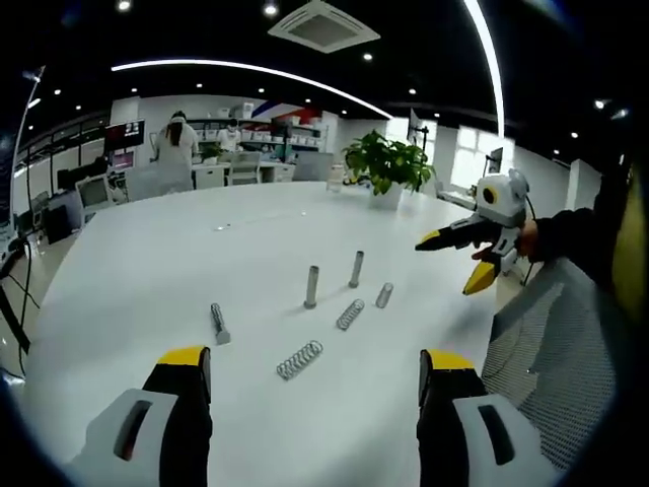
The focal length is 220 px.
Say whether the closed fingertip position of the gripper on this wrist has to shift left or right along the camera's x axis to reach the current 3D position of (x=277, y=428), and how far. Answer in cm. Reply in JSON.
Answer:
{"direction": "left", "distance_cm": 3.8}

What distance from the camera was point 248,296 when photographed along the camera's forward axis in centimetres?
27.6

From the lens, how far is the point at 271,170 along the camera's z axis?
3.102 meters

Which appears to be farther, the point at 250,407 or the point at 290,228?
the point at 290,228

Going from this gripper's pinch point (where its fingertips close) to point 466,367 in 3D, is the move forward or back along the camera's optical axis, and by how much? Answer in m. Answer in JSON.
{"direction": "back", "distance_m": 0.042}

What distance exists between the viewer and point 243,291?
11.20 inches

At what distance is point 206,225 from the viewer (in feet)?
1.620

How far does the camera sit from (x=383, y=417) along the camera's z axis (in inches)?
5.52

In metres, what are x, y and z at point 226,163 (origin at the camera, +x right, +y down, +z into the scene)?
(-1.382, -1.299, 2.770)

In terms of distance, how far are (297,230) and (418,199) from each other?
3.768ft

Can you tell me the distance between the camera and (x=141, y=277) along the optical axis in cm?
26.4

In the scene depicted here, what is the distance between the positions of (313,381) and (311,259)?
246mm

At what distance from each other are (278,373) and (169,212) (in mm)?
650

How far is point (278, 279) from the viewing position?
325mm

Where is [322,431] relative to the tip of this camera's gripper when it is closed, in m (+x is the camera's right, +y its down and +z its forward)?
(-0.001, 0.086, 0.012)

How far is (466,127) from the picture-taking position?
3.714 meters

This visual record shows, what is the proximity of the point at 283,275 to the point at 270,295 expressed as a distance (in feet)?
0.183

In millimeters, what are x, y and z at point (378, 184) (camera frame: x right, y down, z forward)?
(235, -270, 806)

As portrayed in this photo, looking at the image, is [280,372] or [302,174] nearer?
[280,372]

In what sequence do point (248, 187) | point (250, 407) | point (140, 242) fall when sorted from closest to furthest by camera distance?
point (250, 407) → point (140, 242) → point (248, 187)

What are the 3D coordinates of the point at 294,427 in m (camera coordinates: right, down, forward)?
(-0.021, 0.141, 0.129)

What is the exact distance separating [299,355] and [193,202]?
29.55 inches

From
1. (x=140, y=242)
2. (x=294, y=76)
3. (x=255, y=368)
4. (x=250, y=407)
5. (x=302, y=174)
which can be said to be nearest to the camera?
(x=250, y=407)

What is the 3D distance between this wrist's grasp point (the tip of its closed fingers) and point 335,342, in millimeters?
116

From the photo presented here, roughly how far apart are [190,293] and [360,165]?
86.5cm

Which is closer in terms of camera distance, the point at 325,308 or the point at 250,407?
the point at 250,407

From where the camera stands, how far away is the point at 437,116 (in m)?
4.135
